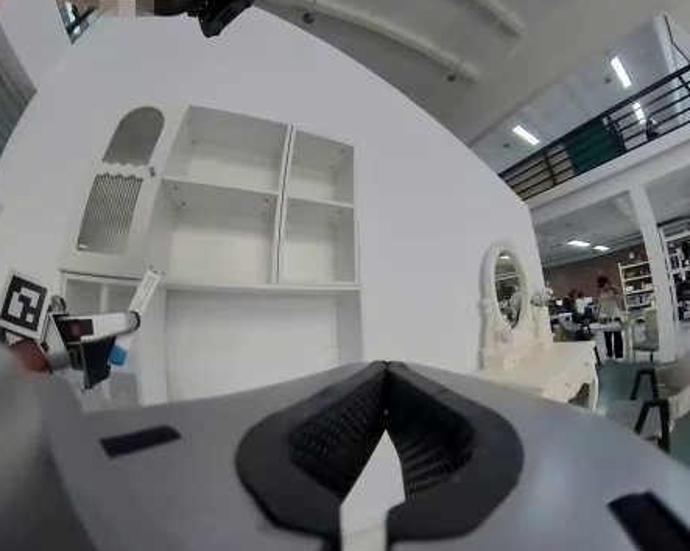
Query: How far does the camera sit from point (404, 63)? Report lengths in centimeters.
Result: Somewhere near 344.1 cm.
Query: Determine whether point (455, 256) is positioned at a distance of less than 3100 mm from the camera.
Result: Yep.
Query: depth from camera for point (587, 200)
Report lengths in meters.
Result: It's 2.174 m away.
